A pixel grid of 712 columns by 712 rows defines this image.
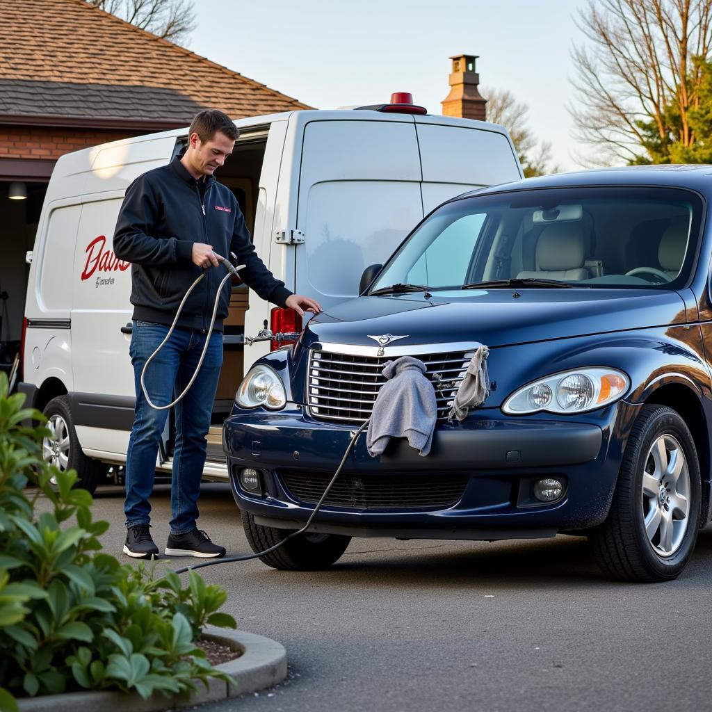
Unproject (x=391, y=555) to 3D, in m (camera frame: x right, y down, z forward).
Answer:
(0.19, 1.04, 7.27)

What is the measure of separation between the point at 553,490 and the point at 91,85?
534 inches

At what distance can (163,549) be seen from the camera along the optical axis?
748 centimetres

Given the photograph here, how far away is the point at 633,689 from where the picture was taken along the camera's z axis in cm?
421

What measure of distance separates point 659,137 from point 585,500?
3107 cm

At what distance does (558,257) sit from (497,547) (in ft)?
5.33

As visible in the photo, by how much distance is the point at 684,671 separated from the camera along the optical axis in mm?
4438

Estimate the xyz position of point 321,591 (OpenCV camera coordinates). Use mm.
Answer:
(-151, 1032, 6102)

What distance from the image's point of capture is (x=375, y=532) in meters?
6.02

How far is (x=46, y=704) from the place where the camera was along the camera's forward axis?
3785mm

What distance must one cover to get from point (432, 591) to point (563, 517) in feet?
2.29

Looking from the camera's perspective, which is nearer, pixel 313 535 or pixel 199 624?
pixel 199 624

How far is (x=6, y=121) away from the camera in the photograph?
53.9 ft

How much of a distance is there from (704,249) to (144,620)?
12.3 ft

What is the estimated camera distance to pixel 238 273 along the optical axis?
732 cm

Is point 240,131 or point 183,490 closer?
point 183,490

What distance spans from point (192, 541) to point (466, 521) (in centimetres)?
181

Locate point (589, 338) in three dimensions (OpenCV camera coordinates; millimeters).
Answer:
(1001, -73, 5973)

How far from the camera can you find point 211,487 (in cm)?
1178

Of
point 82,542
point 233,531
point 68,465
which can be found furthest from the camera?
point 68,465

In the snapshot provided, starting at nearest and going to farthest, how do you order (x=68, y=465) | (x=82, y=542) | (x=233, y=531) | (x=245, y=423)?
1. (x=82, y=542)
2. (x=245, y=423)
3. (x=233, y=531)
4. (x=68, y=465)

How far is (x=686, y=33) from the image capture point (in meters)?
35.5

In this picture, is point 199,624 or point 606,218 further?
point 606,218
